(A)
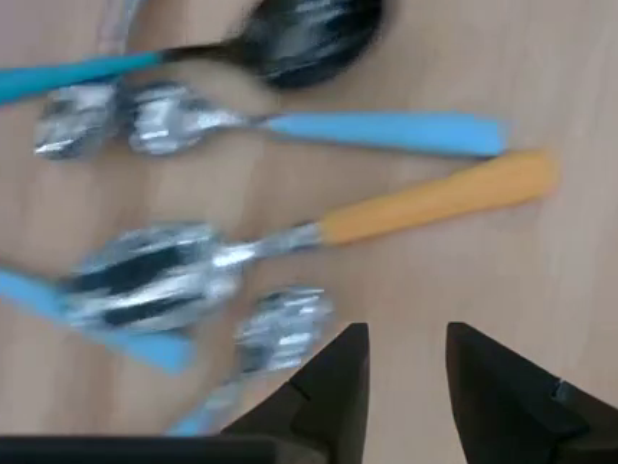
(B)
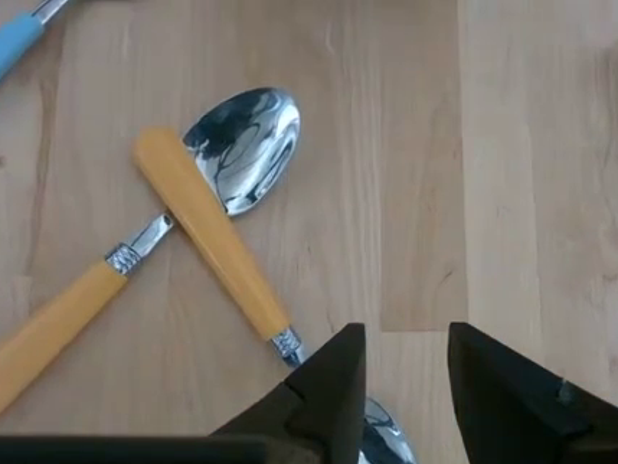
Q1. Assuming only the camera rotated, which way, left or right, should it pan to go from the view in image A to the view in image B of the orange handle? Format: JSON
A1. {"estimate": "right"}

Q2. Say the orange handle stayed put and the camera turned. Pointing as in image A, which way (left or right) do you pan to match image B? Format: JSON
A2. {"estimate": "right"}

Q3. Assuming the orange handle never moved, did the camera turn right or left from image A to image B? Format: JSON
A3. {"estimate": "right"}

